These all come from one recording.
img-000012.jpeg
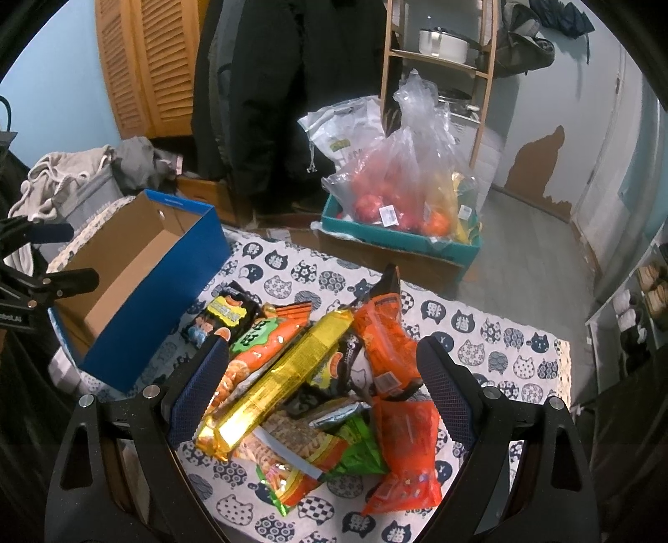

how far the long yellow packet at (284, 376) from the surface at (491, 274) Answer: 97.6 cm.
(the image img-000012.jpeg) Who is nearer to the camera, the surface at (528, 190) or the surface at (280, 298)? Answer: The surface at (280, 298).
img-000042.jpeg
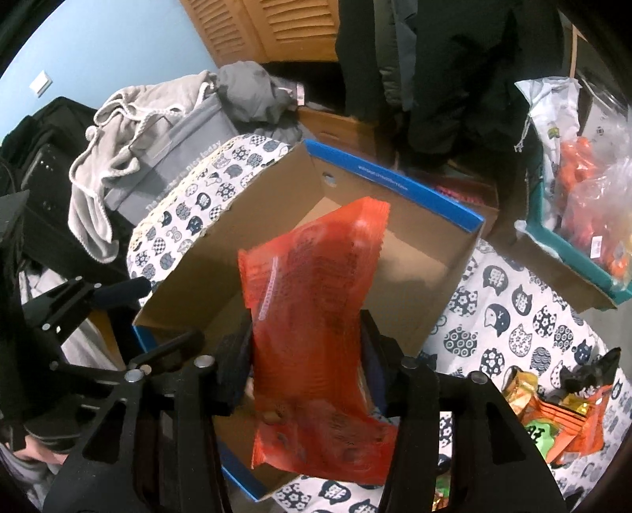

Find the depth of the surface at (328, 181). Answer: 32.3 cm.
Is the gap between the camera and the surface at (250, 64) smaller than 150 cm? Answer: Yes.
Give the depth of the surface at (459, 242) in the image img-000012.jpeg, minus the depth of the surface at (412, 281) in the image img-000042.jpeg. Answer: 21.4 cm.
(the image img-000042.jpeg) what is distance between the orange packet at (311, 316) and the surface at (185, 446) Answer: 7.2 cm.
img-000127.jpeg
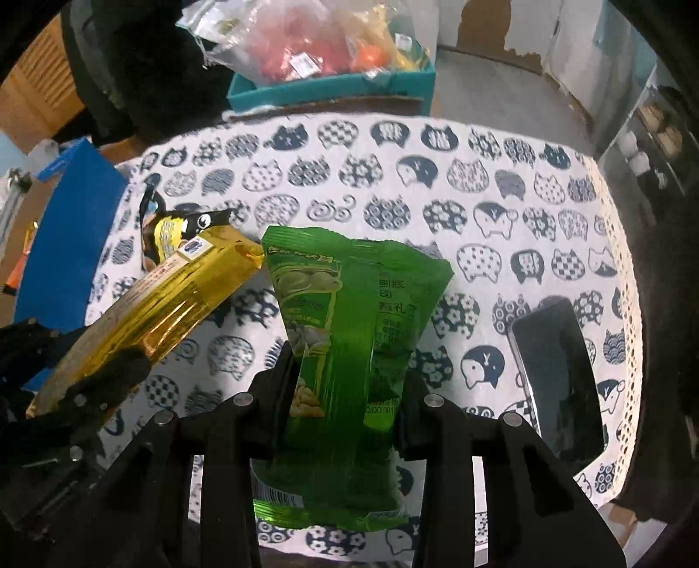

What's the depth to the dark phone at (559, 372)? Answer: 15.4 cm.
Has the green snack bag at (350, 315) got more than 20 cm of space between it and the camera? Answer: No.
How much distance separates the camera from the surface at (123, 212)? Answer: 25.8 cm.
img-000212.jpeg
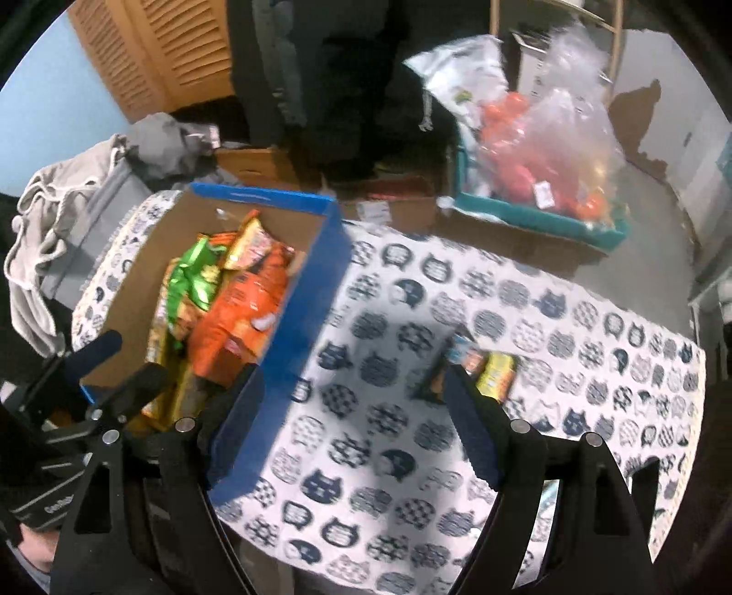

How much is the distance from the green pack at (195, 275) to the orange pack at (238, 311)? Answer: 8.5 cm.
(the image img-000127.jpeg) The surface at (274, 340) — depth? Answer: 20.5 cm.
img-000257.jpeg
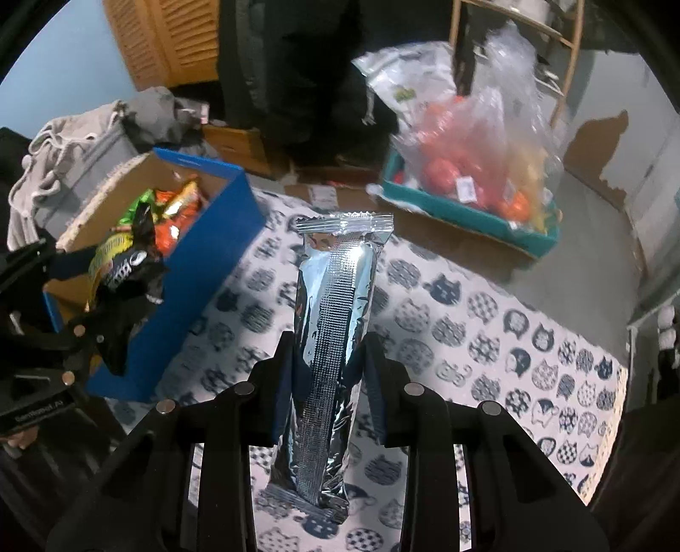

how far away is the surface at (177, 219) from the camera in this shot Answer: 26.2 cm.
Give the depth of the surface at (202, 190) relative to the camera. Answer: 36.1 cm.
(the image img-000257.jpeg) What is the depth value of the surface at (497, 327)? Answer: 26.5 cm.
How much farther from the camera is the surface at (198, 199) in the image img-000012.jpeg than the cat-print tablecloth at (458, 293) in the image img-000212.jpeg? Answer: 69.8 cm.
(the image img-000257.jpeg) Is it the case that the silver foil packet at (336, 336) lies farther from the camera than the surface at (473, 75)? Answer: No.
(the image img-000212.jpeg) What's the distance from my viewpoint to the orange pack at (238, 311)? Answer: 23.7 cm.
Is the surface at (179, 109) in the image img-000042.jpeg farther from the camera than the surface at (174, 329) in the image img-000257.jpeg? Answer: Yes.
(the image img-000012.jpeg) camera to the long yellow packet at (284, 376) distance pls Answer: 24.5 cm.
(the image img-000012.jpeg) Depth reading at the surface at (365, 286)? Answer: 38.3 cm.
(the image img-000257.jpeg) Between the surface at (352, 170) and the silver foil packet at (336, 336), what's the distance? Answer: 71.1 cm.
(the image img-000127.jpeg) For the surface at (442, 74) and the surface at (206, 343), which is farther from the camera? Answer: The surface at (442, 74).
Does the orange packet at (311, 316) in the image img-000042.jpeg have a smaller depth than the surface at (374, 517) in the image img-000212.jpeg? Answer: Yes.
